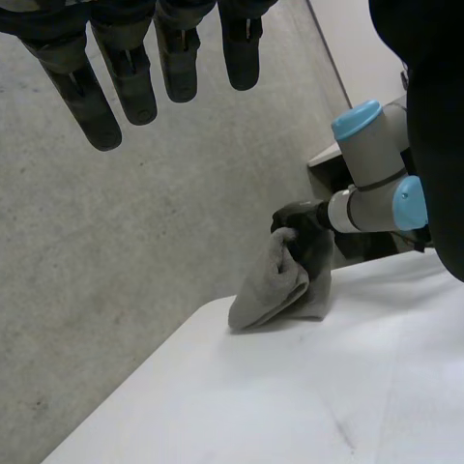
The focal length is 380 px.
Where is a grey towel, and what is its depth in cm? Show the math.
Pixel: (277, 289)
Edges: (247, 278), (330, 282)
Size in pixels = √((330 − 247)² + (282 − 278)²) = 83 px
Actual size ≈ 14.1 cm
Distance from the camera = focal length × actual size / size in pixels = 380 × 14.1 / 83 = 64.6 cm
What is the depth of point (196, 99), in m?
1.208
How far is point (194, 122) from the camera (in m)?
1.168
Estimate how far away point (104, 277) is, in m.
0.779
